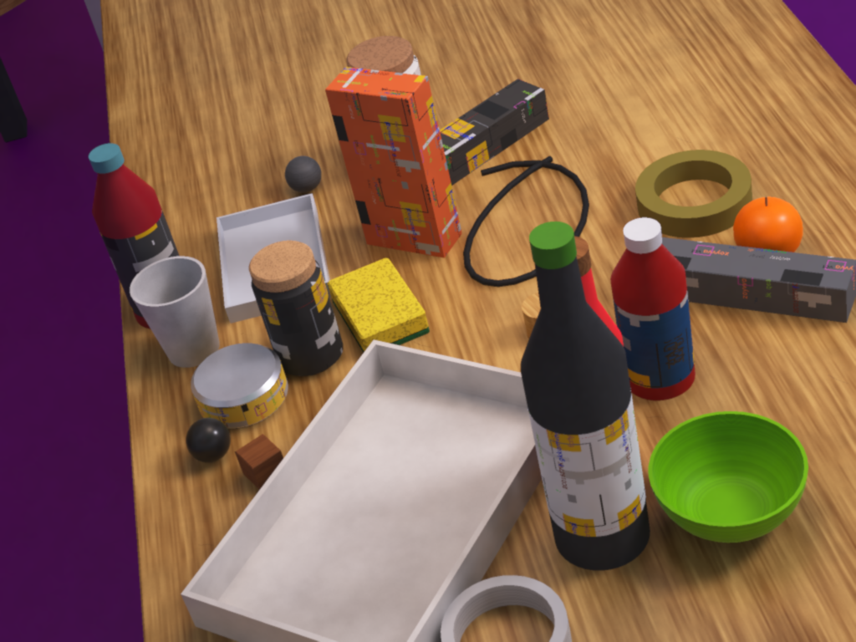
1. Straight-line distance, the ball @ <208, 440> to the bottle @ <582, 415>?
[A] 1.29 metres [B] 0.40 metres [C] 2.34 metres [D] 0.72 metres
B
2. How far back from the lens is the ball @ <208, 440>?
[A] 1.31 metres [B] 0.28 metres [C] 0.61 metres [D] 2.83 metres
A
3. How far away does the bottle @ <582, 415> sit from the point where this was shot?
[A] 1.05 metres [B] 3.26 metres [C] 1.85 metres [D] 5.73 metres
A
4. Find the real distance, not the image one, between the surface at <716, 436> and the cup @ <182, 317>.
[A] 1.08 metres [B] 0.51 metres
B
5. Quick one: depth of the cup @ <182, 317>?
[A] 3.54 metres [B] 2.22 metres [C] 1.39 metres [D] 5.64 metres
C
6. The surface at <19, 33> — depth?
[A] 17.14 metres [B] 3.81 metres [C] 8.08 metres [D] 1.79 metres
B
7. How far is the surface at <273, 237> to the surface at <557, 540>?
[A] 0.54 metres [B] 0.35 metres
A
